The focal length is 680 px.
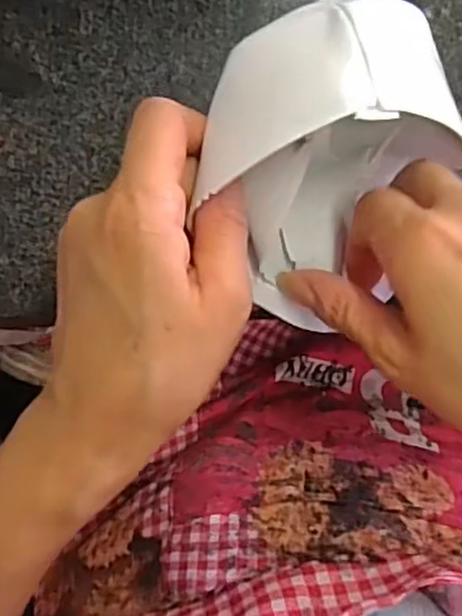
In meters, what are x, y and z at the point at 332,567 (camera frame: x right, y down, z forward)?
(0.037, 0.093, 0.247)

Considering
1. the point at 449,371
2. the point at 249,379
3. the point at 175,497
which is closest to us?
the point at 449,371

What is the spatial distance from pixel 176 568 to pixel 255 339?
142mm

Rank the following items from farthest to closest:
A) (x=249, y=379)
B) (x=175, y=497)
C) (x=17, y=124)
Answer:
1. (x=249, y=379)
2. (x=175, y=497)
3. (x=17, y=124)

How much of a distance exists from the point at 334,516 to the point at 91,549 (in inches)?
4.95

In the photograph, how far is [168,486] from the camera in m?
0.35

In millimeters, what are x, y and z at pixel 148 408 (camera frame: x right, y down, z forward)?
(-27, 33, 225)

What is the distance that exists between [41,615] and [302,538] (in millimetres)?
155

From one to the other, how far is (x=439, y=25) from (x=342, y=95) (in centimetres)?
13.7

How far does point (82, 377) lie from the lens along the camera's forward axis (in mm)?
228

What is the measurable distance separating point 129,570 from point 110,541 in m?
0.02

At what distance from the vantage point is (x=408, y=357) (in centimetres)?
23.1

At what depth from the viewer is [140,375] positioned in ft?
0.72

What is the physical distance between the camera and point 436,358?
0.22 m

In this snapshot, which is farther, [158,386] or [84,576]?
[84,576]

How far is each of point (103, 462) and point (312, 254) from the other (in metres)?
0.12

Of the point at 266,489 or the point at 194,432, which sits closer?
the point at 266,489

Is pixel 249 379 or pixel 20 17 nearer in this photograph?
pixel 20 17

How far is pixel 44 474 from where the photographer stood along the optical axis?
230 mm

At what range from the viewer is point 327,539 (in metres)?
0.32

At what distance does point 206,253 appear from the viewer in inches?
9.32

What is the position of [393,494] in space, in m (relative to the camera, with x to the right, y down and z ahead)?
(0.080, 0.092, 0.336)

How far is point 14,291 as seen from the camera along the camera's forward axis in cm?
30.9
